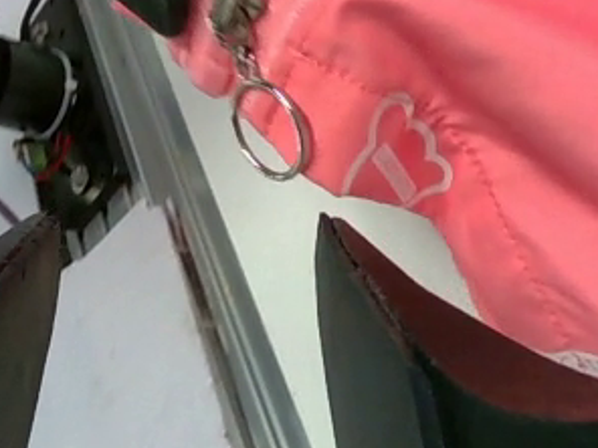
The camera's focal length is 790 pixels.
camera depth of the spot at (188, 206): 18.0 in
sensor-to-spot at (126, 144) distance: 20.0 in
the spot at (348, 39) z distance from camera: 5.5 in
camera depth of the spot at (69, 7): 22.7 in
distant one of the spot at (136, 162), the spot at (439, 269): the spot at (136, 162)
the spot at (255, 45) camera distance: 5.7 in
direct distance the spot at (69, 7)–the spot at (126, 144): 5.8 in
